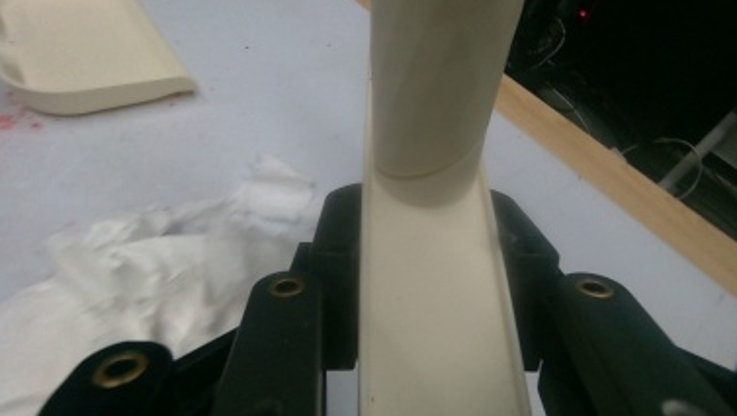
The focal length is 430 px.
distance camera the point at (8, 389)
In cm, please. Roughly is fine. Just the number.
16

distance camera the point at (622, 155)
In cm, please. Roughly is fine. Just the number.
150

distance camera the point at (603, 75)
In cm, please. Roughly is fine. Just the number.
154

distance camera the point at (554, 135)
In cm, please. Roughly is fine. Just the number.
39

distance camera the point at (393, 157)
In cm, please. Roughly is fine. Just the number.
9

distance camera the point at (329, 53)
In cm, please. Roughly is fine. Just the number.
37

